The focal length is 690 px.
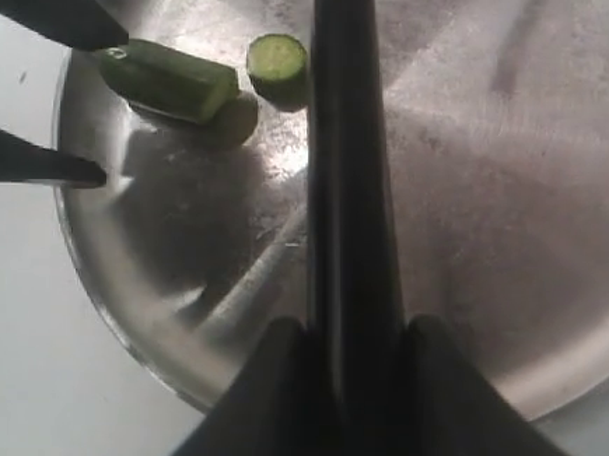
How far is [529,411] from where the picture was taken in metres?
0.222

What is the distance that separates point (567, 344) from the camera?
0.225m

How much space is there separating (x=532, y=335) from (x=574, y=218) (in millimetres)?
44

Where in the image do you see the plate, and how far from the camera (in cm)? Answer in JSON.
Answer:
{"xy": [566, 190], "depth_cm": 24.1}

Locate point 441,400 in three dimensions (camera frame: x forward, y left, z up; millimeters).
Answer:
(89, -18, -22)

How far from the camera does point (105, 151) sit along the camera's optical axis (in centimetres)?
29.0

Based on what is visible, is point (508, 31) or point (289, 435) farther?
point (508, 31)

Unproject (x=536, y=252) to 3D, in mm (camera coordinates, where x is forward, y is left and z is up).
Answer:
(238, -81, -9)

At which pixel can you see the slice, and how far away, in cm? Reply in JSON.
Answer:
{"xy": [275, 58], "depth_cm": 25.8}

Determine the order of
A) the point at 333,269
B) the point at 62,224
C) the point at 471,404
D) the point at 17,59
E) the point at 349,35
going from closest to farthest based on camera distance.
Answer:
the point at 471,404 → the point at 333,269 → the point at 349,35 → the point at 62,224 → the point at 17,59

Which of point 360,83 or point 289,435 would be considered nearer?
point 289,435

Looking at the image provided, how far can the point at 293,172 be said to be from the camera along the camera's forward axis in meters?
0.270

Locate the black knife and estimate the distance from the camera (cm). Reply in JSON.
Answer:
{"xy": [342, 120], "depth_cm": 13.3}

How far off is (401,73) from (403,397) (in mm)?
185

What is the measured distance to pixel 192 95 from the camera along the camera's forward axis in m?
0.260

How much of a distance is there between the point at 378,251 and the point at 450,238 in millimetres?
132

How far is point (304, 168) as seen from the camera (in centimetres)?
26.9

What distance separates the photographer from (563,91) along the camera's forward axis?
25.2 centimetres

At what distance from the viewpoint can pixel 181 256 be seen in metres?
0.268

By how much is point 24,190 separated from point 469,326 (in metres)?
0.202
